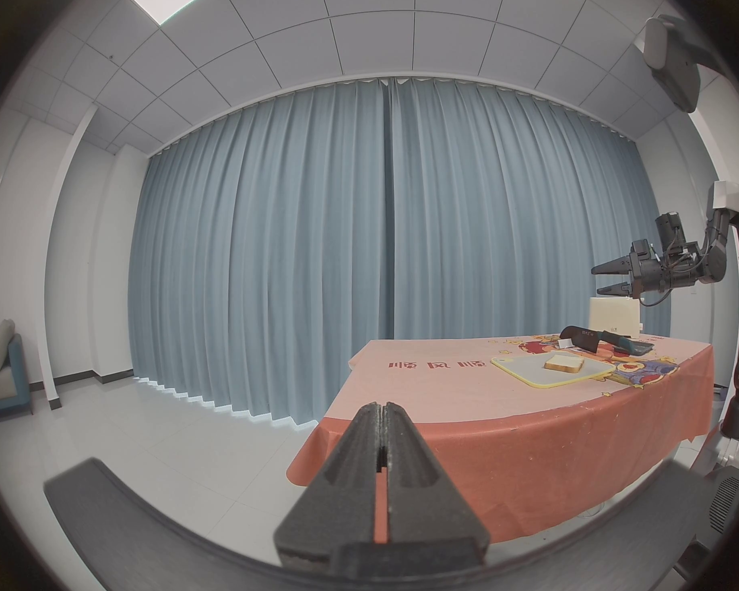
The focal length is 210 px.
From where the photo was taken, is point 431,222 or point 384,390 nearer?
point 384,390

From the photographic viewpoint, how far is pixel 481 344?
2.150 ft

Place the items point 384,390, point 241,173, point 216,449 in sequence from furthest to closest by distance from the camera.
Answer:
point 241,173, point 216,449, point 384,390

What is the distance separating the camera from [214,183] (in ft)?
4.803

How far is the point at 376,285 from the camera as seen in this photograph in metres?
1.267

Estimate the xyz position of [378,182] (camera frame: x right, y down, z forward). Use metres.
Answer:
(0.054, -0.742, 1.293)

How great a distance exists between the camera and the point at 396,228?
1.257 meters

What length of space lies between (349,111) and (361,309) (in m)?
1.571

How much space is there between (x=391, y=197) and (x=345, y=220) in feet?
1.117

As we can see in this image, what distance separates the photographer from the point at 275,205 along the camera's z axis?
1.374 m

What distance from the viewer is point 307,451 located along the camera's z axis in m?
0.238

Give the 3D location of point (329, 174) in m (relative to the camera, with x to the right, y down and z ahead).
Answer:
(-0.284, -0.843, 1.334)

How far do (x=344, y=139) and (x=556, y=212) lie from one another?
165.4 centimetres

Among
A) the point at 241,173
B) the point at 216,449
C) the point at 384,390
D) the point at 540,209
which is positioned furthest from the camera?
the point at 241,173

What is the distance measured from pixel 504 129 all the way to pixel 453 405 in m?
2.020

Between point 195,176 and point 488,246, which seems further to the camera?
point 195,176

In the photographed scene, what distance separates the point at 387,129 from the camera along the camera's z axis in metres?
1.326

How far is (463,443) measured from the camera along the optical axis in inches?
7.76

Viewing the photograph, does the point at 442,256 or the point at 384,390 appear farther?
the point at 442,256

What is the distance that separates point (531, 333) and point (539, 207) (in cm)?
90.5

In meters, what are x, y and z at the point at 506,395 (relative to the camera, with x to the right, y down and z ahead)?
(0.218, 0.159, 0.280)

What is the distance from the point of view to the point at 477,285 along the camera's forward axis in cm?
123.7

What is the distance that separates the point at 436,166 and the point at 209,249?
1.839 meters
